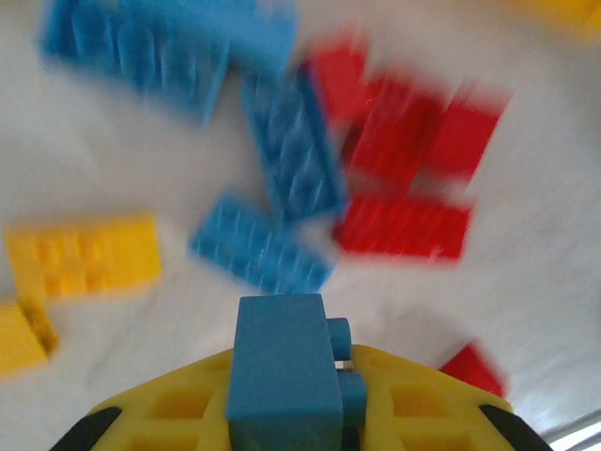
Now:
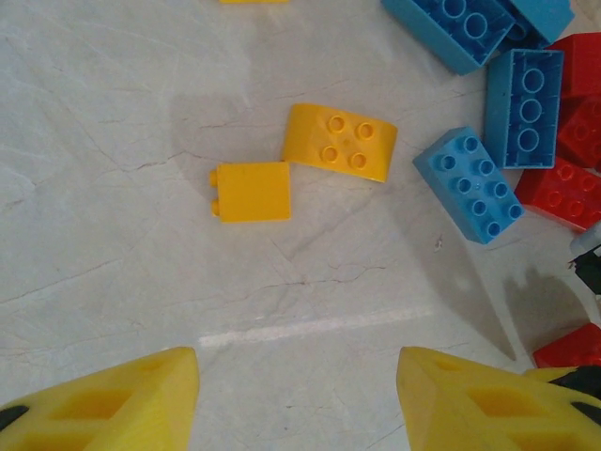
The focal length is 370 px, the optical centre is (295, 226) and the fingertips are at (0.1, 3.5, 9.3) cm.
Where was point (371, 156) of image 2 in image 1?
[111, 267]
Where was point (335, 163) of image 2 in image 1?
[69, 288]
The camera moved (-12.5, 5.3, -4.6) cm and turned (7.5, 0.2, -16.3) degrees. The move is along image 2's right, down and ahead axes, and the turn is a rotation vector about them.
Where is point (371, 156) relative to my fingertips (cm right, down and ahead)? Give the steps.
In image 1: (111, 267)
Lens distortion: small
Without the rotation = (111, 267) rotated by (-7.5, -0.2, 16.3) degrees = (96, 261)
Disparity in x = 96 - 371 = -275 px
Pixels from centre = 96 - 295 = -199 px
Depth = (focal length × move right - pixels from centre × move ahead) / disparity = (370 × (-12.5) - (-199) × (-4.6)) / (-275) = (-4625 - 915.4) / (-275) = -5540.4 / (-275) = 20.1 cm
Right of the camera = (x - centre x) × depth / focal length = (371 - 295) × 20.1 / 370 = 4.1 cm
Down from the camera = (y - centre y) × depth / focal length = (156 - 226) × 20.1 / 370 = -3.8 cm
From the fingertips = (right, down, depth) - fingertips = (4.1, -3.8, 20.1) - (0.1, 3.5, 9.3) = (4.0, -7.3, 10.8) cm
Would closing now pinch that exact spot? no
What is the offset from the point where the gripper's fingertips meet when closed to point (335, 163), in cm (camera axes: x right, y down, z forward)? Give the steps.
In image 1: (69, 288)
Lens distortion: small
Without the rotation = (69, 288) rotated by (-7.5, -0.2, 16.3) degrees = (47, 270)
Disparity in x = 47 - 335 = -288 px
Pixels from centre = 47 - 295 = -248 px
Depth = (focal length × move right - pixels from centre × move ahead) / disparity = (370 × (-12.5) - (-248) × (-4.6)) / (-288) = (-4625 - 1140.8) / (-288) = -5765.8 / (-288) = 20.0 cm
Right of the camera = (x - centre x) × depth / focal length = (335 - 295) × 20.0 / 370 = 2.2 cm
Down from the camera = (y - centre y) × depth / focal length = (163 - 226) × 20.0 / 370 = -3.4 cm
From the fingertips = (right, down, depth) - fingertips = (2.2, -3.4, 20.0) - (0.1, 3.5, 9.3) = (2.1, -6.9, 10.7) cm
Would closing now pinch that exact spot? no
